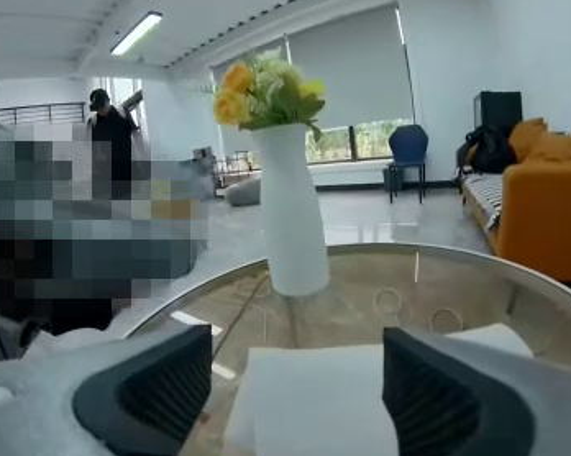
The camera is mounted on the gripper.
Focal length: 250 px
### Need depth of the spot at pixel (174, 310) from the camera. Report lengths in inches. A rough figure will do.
About 15 in

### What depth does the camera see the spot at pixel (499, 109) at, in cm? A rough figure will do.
About 171 cm

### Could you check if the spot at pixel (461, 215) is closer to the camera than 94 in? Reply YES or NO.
YES

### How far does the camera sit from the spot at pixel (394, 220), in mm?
About 2021 mm

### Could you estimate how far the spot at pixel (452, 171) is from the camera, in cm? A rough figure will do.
About 268 cm

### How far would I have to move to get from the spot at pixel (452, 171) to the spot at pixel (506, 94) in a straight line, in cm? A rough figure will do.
About 118 cm

